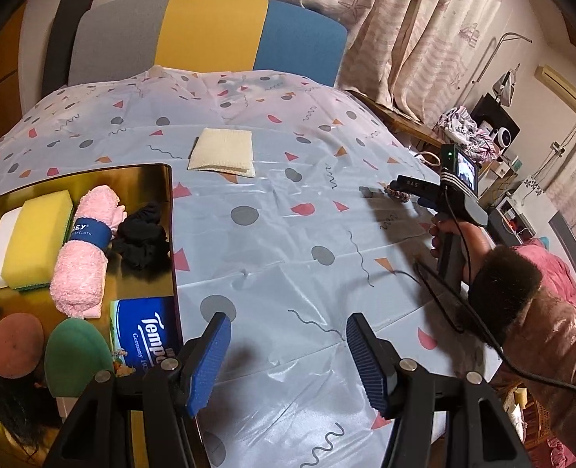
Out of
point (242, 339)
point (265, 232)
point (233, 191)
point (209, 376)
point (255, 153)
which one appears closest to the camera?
point (209, 376)

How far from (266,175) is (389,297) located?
23.0cm

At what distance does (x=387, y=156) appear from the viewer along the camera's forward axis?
54.0cm

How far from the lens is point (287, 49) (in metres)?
0.749

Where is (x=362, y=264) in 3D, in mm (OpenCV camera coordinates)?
(92, 37, 287)

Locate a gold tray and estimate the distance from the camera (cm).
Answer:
(164, 174), 21.6 cm

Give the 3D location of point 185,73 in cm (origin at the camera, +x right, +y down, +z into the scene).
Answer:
(-35.2, -56.8, 64.9)

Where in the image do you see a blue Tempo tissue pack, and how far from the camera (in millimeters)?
(146, 331), 130 millimeters

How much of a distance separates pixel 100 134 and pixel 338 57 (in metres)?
0.969

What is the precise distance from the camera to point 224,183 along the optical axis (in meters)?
0.295

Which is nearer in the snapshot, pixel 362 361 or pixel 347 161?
pixel 362 361

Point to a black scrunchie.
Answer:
[142, 236]

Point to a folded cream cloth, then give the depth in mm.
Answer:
[223,151], 320 mm

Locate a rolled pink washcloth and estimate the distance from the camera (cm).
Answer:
(85, 248), 14.0 cm

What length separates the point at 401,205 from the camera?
42.3 cm

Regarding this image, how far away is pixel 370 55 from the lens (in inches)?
35.08

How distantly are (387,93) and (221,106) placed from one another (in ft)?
2.848

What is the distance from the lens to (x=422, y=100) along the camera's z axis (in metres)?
1.108

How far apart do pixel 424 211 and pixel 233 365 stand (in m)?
0.457

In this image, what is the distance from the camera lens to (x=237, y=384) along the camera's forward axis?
0.152 meters

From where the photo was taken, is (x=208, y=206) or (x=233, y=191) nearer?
(x=208, y=206)

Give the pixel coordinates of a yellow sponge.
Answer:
(34, 237)

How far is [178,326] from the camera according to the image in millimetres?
126
